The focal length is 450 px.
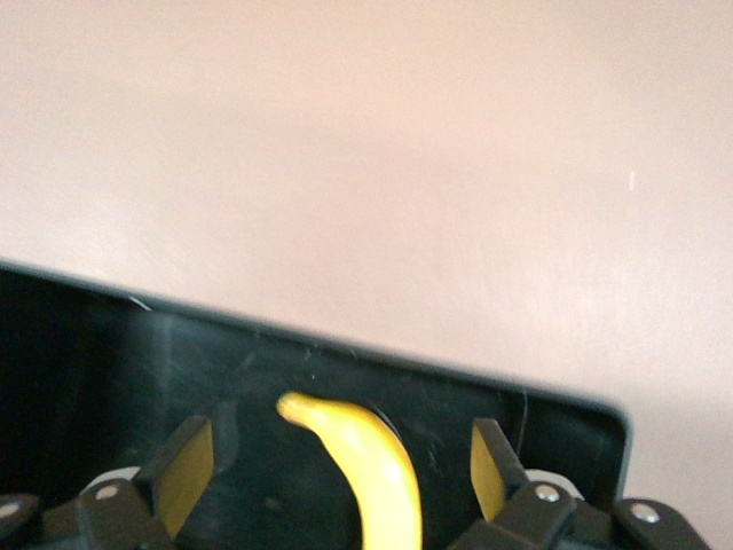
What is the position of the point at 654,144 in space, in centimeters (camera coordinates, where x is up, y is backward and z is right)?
(9.5, -31.1, 20.1)

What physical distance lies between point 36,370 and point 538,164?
0.368 metres

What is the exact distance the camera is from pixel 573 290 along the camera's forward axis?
30.0 cm

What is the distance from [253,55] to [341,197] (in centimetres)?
12.3

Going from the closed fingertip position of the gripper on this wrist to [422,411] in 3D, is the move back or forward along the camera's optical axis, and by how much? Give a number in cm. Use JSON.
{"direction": "forward", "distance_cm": 12.6}

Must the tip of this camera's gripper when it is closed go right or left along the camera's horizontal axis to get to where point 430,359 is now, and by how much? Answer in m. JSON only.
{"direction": "right", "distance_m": 0.050}

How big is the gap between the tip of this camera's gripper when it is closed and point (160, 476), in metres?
0.067

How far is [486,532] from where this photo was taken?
86 mm

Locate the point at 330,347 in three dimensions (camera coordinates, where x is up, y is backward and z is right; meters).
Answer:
(-0.045, -0.295, -0.026)

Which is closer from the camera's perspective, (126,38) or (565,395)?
(565,395)

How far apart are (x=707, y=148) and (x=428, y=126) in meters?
0.197

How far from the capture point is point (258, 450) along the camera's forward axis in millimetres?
288

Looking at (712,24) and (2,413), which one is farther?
(712,24)

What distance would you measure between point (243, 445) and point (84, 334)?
0.130m

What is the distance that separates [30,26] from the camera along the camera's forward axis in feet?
1.038

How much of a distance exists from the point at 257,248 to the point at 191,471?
0.187 m

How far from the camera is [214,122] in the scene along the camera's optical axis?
12.24 inches

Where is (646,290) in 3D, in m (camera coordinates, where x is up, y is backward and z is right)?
(-0.007, -0.301, 0.189)

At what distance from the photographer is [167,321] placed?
0.295 metres

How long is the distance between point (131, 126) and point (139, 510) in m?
0.290

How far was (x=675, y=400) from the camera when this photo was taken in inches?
11.56

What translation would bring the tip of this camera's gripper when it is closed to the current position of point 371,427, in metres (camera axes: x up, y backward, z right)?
(-0.025, -0.098, 0.011)

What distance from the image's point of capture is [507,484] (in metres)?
0.115

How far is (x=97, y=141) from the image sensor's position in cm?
30.9

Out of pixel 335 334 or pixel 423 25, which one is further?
pixel 423 25
